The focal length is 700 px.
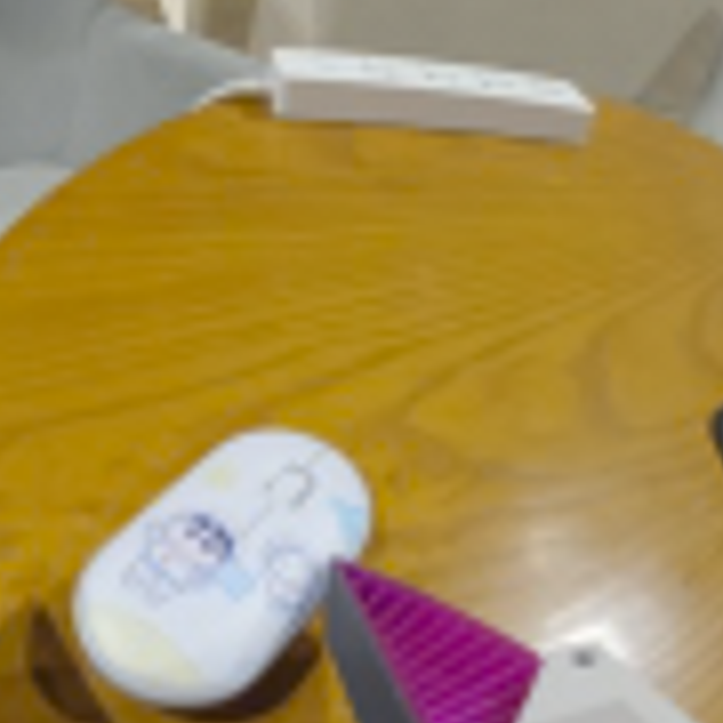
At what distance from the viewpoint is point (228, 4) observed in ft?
5.184

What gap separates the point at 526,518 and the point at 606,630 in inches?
2.12

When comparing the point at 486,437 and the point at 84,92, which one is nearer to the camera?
the point at 486,437

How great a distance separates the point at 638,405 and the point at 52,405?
251 mm

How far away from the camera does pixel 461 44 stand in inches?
36.47

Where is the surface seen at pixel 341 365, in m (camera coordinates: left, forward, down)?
(0.008, 0.283, 0.002)

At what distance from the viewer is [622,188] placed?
450mm

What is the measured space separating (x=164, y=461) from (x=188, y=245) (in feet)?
0.398

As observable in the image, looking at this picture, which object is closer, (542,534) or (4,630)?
(4,630)

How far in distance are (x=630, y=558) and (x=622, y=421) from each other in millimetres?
68

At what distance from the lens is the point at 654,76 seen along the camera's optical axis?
107.3 cm

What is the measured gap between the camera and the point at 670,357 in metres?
0.338

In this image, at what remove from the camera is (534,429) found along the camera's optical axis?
28.3cm

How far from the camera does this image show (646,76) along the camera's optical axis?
3.504 feet

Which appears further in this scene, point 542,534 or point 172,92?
point 172,92

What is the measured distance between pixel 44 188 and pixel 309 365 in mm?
679

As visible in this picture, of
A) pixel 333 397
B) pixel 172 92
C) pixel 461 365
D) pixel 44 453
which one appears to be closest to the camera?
pixel 44 453

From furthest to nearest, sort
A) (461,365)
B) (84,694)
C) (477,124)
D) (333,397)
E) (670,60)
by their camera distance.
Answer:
(670,60) > (477,124) > (461,365) > (333,397) > (84,694)

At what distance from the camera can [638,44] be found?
1.013m

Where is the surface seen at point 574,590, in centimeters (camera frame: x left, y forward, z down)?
(-8.1, 23.6, 8.1)

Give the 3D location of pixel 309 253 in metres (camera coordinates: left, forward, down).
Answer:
(0.023, 0.327, -0.051)

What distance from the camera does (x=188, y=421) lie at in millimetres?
246

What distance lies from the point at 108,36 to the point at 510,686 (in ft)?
2.965
